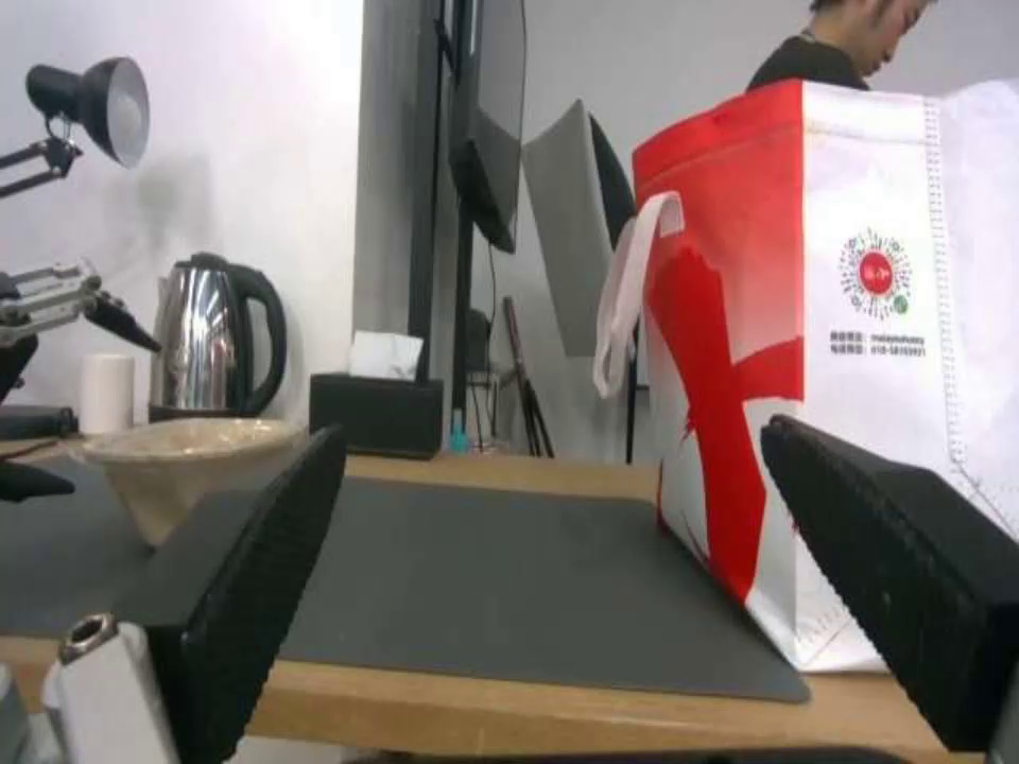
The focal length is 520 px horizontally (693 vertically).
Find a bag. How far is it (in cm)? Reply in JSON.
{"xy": [818, 253], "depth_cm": 33.3}
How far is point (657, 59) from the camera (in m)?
3.185
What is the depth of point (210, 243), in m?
0.970
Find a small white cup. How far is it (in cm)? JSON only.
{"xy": [104, 406], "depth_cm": 79.6}
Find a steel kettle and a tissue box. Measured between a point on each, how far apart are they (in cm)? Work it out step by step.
Steel kettle: pixel (203, 369), depth ≈ 83.6 cm
Tissue box: pixel (391, 417), depth ≈ 85.1 cm
Offset in the image plane ≈ 31.1 cm
Depth offset = 85.1 - 83.6 = 1.5 cm
Total distance = sqrt(offset in the image plane^2 + depth offset^2) = sqrt(31.1^2 + 1.5^2) = 31.1 cm
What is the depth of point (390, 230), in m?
1.110
